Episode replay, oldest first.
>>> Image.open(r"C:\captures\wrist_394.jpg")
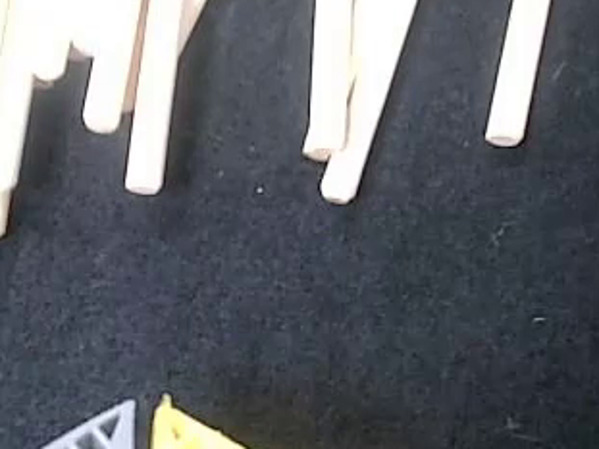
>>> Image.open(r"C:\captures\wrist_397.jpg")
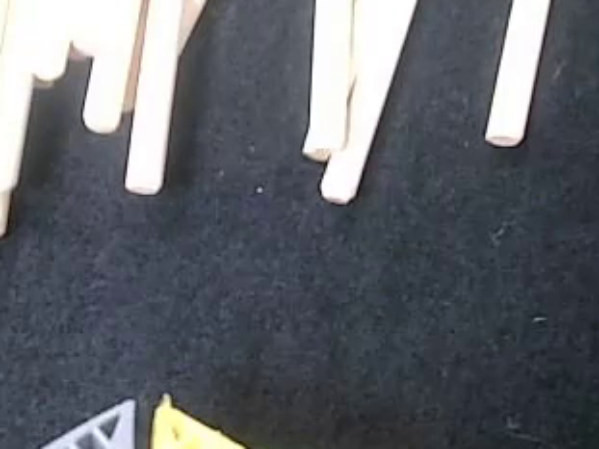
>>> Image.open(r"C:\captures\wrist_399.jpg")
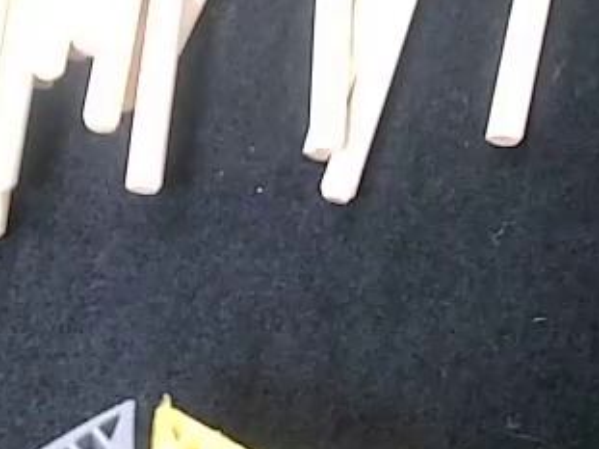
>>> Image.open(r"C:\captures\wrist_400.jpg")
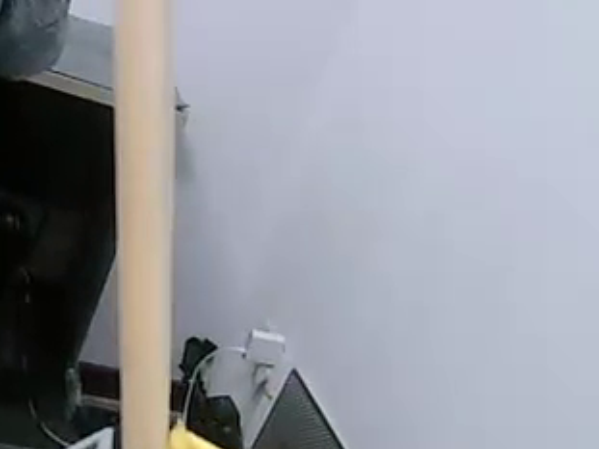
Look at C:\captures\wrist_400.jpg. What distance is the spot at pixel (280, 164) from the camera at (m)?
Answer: 1.790 metres.
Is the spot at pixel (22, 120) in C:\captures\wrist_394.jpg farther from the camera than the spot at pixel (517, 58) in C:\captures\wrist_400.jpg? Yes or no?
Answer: No.
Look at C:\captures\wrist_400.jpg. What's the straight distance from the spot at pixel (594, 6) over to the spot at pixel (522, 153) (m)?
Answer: 0.194 metres.
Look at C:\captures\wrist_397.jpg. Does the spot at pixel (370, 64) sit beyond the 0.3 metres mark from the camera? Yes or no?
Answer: No.
